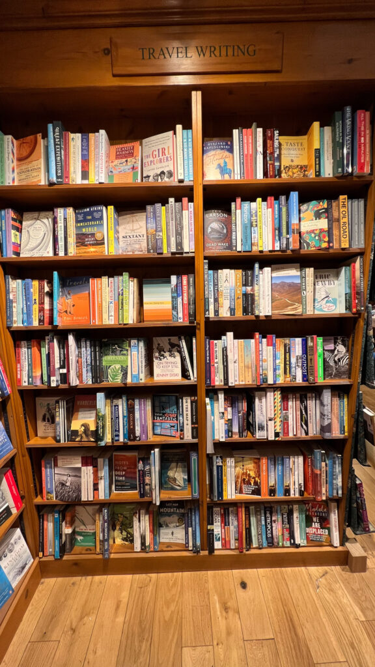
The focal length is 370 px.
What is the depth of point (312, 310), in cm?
157.6
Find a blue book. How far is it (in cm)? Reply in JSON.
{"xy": [51, 155], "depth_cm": 146.6}
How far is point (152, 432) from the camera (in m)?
1.645
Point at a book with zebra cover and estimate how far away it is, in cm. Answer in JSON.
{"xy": [336, 357], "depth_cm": 160.2}
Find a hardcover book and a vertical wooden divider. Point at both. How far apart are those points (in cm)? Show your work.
Hardcover book: pixel (286, 289), depth ≈ 155.8 cm
Vertical wooden divider: pixel (198, 304), depth ≈ 151.8 cm
Gap across the image ≈ 37.6 cm
Depth gap = 155.8 - 151.8 = 4.0 cm
Distance = √(gap across the image² + depth gap²) = √(37.6² + 4.0²) = 37.8 cm
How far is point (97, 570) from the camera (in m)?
1.652
